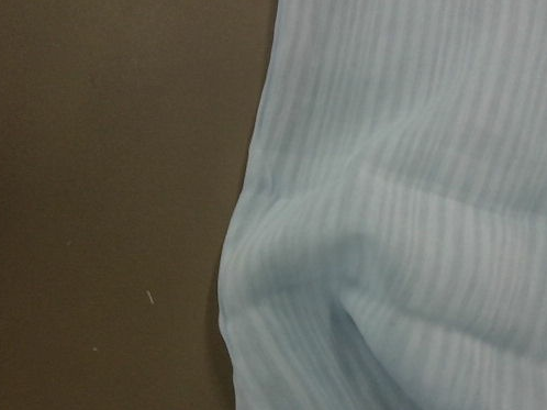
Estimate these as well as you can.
[request] Tell me the distance between the camera and the surface at (394, 8). (in m)
[reply] The z-distance from the camera to the surface at (394, 8) is 0.181m.
[request] Could you tell me how far apart the surface at (276, 6) and the surface at (141, 311) really are? (in m)
[reply] From the surface at (276, 6) to the surface at (141, 311) it is 0.122m.
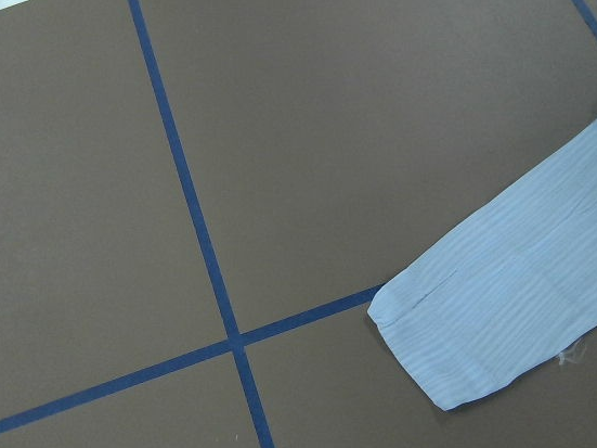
[request] Tell me the distance between the camera and the surface at (523, 218). (in m)
[reply] The z-distance from the camera to the surface at (523, 218) is 0.419m.
[request] Could you tell me how far apart the surface at (484, 343) and the surface at (521, 408) really are? (in m)
[reply] From the surface at (484, 343) to the surface at (521, 408) it is 0.053m.
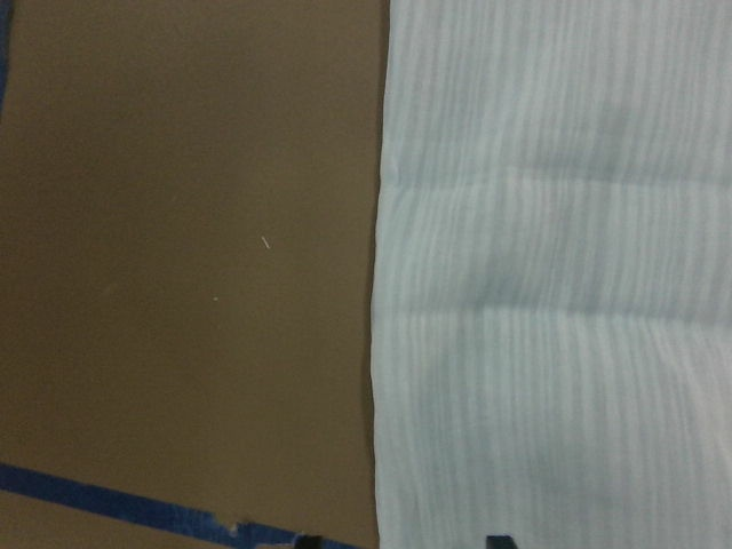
[request] Tell me the distance between the camera and the surface at (25, 105). (in m)
[reply] The z-distance from the camera to the surface at (25, 105) is 0.211m.
[request] Could you tell me how far apart the surface at (276, 207) and the surface at (57, 111) really are? (in m)
[reply] From the surface at (276, 207) to the surface at (57, 111) it is 0.100m.
